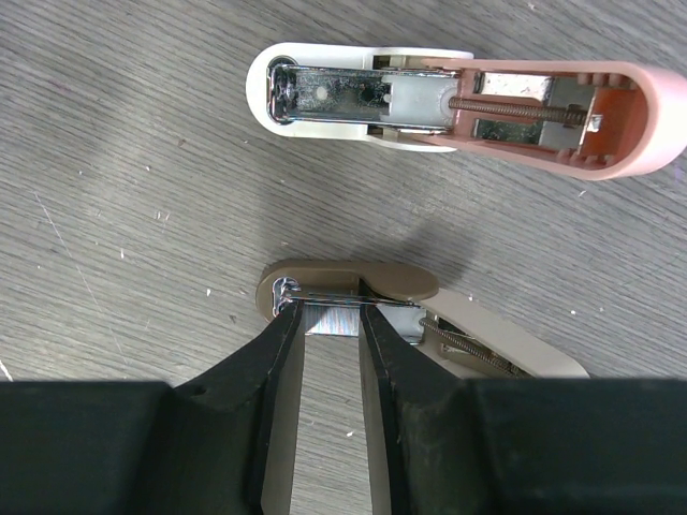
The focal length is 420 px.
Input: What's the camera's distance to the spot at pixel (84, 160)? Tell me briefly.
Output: I'd say 144 mm.
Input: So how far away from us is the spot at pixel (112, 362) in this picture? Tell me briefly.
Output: That's 178 mm.
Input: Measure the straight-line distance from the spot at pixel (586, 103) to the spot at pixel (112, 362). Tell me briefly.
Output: It comes to 189 mm.
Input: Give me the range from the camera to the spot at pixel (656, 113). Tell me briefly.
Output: Roughly 74 mm.
